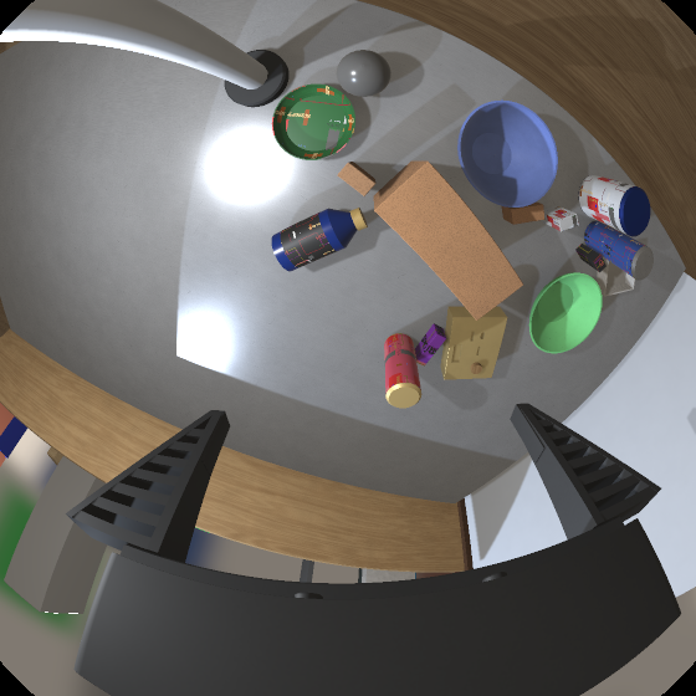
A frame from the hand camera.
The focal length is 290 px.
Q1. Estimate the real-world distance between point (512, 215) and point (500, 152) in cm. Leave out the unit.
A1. 9.6

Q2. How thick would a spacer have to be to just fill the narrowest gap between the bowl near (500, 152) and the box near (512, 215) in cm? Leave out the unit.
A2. 1.8

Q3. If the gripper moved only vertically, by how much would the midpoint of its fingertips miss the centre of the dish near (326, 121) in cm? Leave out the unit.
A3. 15.7

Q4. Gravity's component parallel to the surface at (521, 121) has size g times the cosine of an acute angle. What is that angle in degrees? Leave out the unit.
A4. 27

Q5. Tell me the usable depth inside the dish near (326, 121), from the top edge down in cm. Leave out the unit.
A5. 1.9

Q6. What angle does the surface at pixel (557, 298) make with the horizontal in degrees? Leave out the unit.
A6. 0

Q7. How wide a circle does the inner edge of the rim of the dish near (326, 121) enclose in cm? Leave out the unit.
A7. 10.7

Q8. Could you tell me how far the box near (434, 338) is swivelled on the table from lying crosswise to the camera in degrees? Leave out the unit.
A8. 65

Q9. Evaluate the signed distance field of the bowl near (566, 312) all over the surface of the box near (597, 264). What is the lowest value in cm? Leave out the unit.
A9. 1.5

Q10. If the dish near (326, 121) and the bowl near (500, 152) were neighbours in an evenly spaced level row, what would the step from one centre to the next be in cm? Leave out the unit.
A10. 24.8

